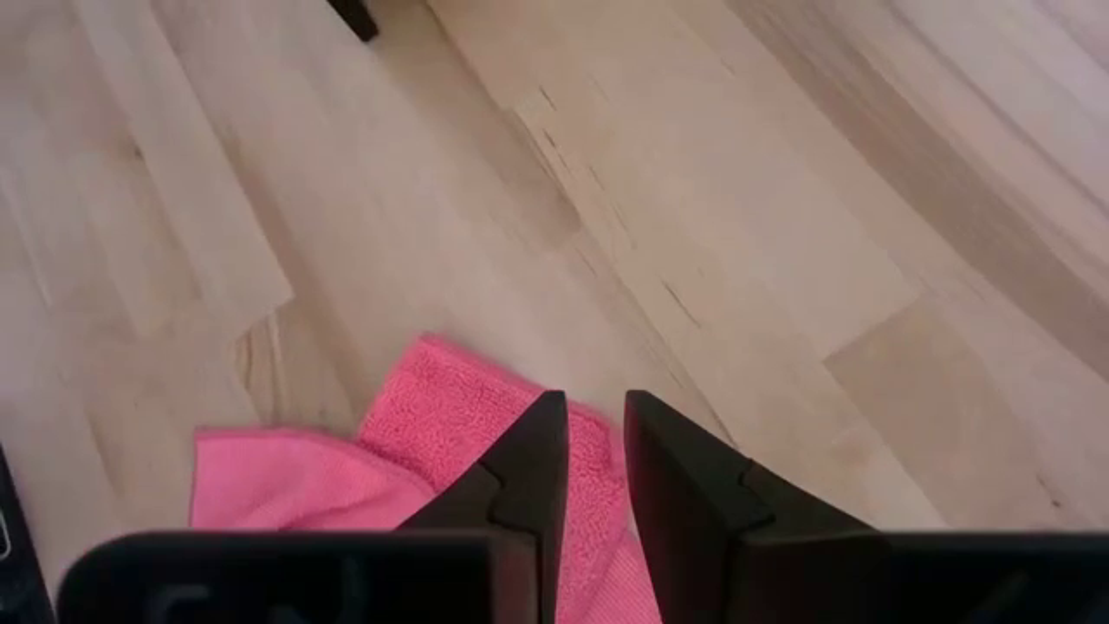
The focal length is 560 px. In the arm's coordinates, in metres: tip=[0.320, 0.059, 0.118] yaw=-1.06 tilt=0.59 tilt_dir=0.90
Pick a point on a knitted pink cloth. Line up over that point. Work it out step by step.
Knitted pink cloth: at (425, 453)
Where the gripper would land: (652, 415)
Error right in the image ≈ -0.096 m
Error up in the image ≈ -0.017 m
Image right, in the arm's axes = (cos(yaw), sin(yaw)) = (cos(-1.06), sin(-1.06)) = (0.489, -0.872)
Image up, in the arm's axes = (-sin(yaw), cos(yaw)) = (0.872, 0.489)
Move = error right · image right + error up · image up = -0.096 · (0.489, -0.872) + (-0.017) · (0.872, 0.489) = (-0.062, 0.075) m
Goal = tip + move = (0.320, 0.059) + (-0.062, 0.075) = (0.258, 0.134) m
Length of the move = √((-0.062)² + 0.075²) = 0.097 m
Lined up before the move (within 0.02 m)? 0.097 ≥ 0.02, so no
